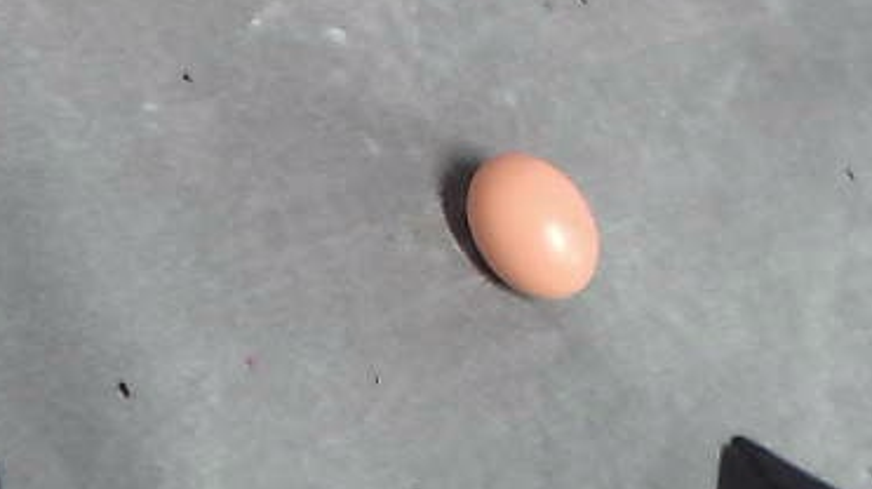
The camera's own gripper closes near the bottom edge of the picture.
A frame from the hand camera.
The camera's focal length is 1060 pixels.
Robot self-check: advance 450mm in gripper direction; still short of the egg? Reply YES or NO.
NO
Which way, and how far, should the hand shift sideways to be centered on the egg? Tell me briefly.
Best guess: 63mm to the right.
